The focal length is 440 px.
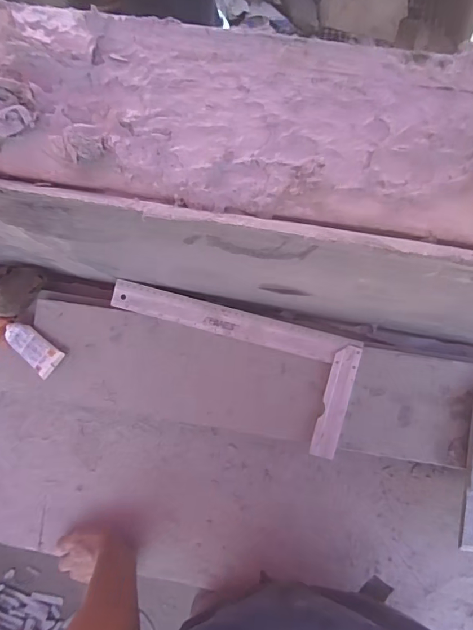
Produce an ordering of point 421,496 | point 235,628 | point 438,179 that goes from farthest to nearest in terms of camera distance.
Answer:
point 421,496
point 235,628
point 438,179

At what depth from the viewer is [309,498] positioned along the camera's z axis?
2.174ft

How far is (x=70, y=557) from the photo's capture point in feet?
2.199

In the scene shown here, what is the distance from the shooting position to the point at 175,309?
2.087 feet

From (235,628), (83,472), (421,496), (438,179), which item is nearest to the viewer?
(438,179)

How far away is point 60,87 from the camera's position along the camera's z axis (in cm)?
34.5

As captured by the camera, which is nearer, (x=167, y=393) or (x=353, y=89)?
(x=353, y=89)

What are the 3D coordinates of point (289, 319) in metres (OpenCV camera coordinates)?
(0.082, 0.008, 0.673)

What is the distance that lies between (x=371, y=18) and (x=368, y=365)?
136.5 centimetres

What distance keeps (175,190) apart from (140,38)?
0.390 ft

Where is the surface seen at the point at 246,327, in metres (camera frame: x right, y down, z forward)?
(0.015, 0.018, 0.617)

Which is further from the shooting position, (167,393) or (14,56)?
(167,393)

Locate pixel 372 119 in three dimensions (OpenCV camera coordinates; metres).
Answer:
(0.096, -0.136, 0.315)

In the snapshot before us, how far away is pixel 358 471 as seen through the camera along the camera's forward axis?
2.153 feet

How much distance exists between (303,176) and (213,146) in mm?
68

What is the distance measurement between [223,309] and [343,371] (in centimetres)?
18.6

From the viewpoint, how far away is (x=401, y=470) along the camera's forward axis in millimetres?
655

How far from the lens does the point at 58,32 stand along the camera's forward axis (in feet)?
1.140

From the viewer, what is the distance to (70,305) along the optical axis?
25.95 inches

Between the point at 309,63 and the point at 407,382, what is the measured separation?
0.427 metres

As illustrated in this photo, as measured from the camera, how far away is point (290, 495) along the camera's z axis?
0.669 metres

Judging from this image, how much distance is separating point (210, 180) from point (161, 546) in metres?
0.593
